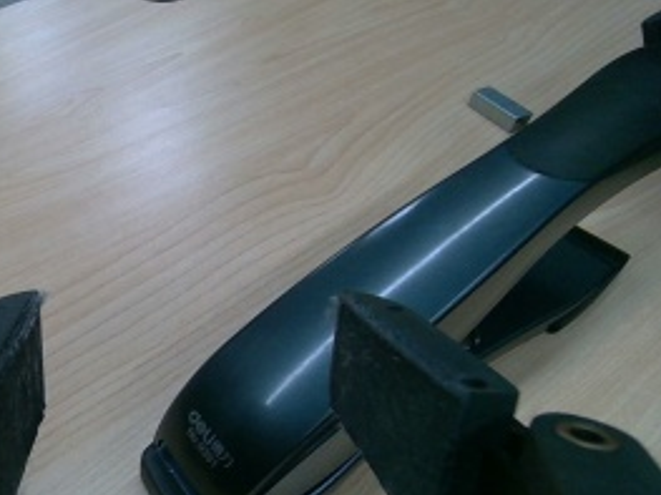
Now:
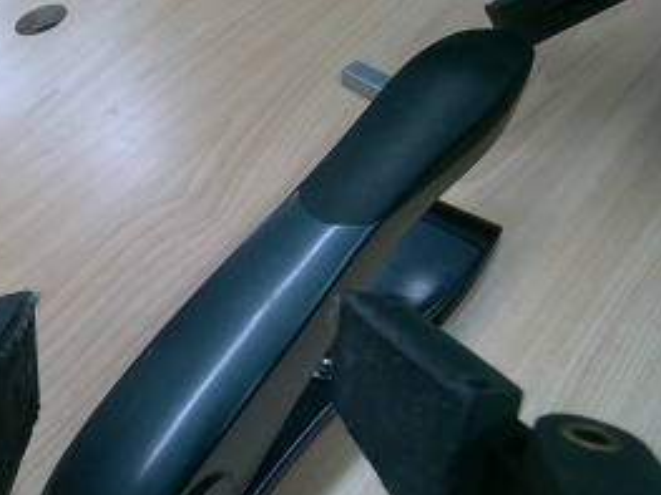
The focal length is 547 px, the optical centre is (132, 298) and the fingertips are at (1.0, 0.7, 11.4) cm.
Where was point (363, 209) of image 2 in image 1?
[577, 168]
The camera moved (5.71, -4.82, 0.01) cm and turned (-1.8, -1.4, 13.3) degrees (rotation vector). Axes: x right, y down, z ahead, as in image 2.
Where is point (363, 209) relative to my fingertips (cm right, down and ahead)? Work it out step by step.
In image 1: (577, 168)
Lens distortion: small
Without the rotation = (577, 168) rotated by (1.8, 1.4, -13.3) degrees = (559, 43)
Parallax in x = 559 - 363 = 196 px
Pixels from centre = 559 - 132 = 427 px
Depth = (focal length * move right - pixels from centre * move ahead) / parallax = (547 * 5.71 - 427 * 0.01) / 196 = (3123.37 - 4.27) / 196 = 3119.1 / 196 = 15.9 cm
Right of the camera = (x - centre x) * depth / focal length = (363 - 132) * 15.9 / 547 = 6.7 cm
Down from the camera = (y - centre y) * depth / focal length = (209 - 298) * 15.9 / 547 = -2.6 cm
From the fingertips = (right, down, depth) - fingertips = (6.7, -2.6, 15.9) - (1.0, 0.7, 11.4) = (5.7, -3.3, 4.5) cm
Is that point where the fingertips would close? no
